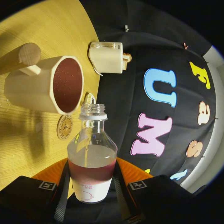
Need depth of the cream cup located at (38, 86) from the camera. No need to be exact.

~0.07 m

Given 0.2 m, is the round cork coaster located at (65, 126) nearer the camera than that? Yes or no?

no

